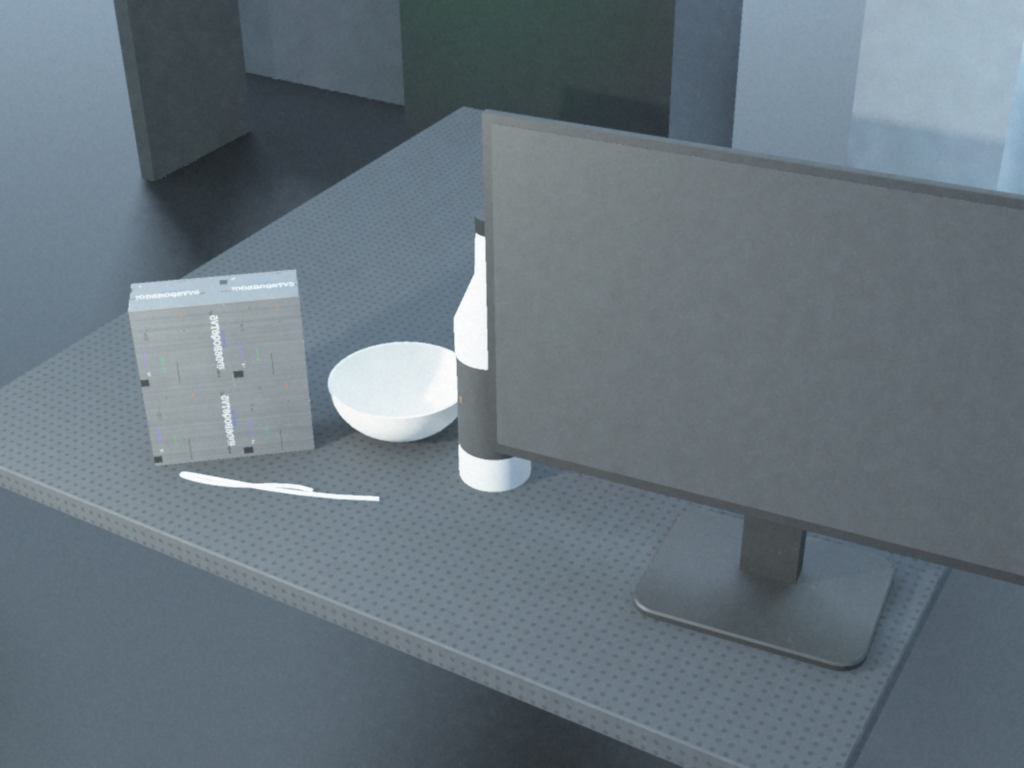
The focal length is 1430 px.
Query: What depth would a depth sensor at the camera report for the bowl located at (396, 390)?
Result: 1.64 meters
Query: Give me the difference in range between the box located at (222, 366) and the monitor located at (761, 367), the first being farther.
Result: 0.25 meters
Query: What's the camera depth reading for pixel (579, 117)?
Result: 2.83 meters
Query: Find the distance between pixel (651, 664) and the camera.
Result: 1.27 meters
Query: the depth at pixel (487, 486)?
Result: 1.49 meters
